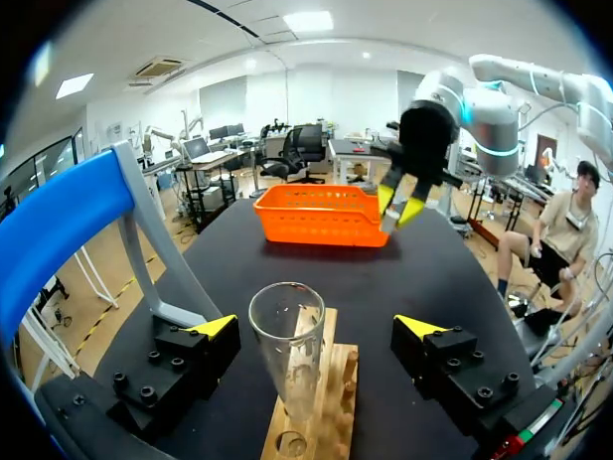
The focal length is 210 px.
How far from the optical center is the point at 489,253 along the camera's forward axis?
1.541m

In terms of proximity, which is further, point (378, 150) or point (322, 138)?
point (322, 138)

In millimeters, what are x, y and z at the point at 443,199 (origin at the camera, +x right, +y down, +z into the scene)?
(1556, -374, 2028)

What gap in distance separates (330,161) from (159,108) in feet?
14.662

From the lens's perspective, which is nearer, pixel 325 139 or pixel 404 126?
pixel 404 126

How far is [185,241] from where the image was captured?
1968 millimetres

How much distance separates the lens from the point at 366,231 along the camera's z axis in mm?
410

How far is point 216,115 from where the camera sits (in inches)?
193.48

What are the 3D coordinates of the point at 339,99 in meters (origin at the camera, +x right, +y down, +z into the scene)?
(0.739, -3.084, 4.255)

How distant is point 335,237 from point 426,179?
0.234 meters

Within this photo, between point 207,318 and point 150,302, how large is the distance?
0.438 feet

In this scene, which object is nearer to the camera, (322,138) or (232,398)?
(232,398)

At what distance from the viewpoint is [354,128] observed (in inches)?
178.44

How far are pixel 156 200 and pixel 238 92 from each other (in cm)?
386.7

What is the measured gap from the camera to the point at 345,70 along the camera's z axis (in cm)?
385.4

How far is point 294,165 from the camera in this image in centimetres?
227.3

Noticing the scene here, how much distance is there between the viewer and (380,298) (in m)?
0.312

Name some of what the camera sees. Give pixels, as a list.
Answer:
- glass tube [286,342]
